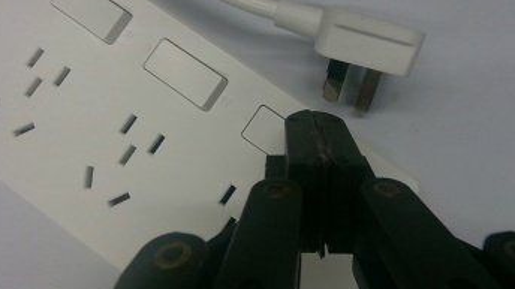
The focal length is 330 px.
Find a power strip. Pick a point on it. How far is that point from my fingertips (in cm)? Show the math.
Where the fingertips would meet: pixel (308, 138), depth ≈ 11.2 cm
Power strip: pixel (125, 122), depth ≈ 11.7 cm
Forward = object depth - fingertip depth = 11.7 - 11.2 = 0.5 cm
Right of the fingertips ≈ -6.5 cm
Down from the fingertips ≈ -0.6 cm
Straight-line distance = √(forward² + right² + down²) = √(0.5² + (-6.5)² + (-0.6)²) = 6.5 cm
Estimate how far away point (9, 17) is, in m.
0.12
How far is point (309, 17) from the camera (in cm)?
11.9
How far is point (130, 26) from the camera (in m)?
0.12
